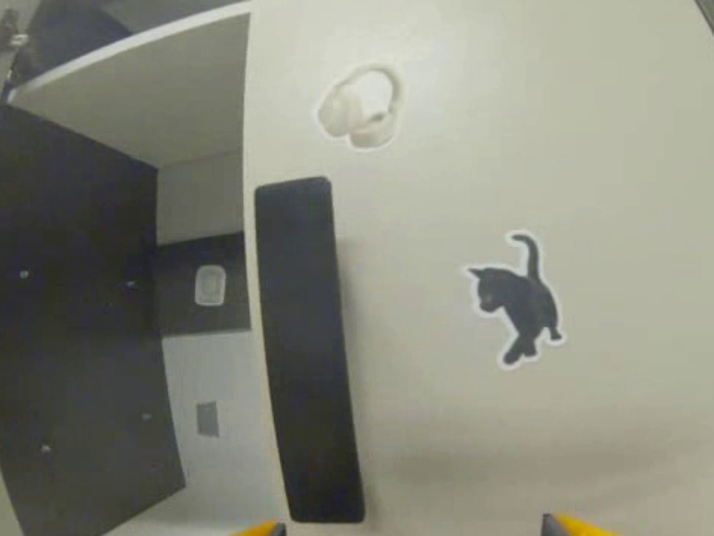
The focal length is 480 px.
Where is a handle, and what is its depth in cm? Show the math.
Location: (301, 312)
Edge pixels: (265, 357), (344, 349)
Apparent span = sqrt((344 - 265)^2 + (357 - 349)^2) = 79 px
Physical span ≈ 2.8 cm
Distance = focal length * physical span / apparent span = 480 * 2.8 / 79 = 17.0 cm
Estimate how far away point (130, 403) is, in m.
0.44
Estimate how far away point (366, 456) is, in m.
0.20
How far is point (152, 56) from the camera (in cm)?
26.8
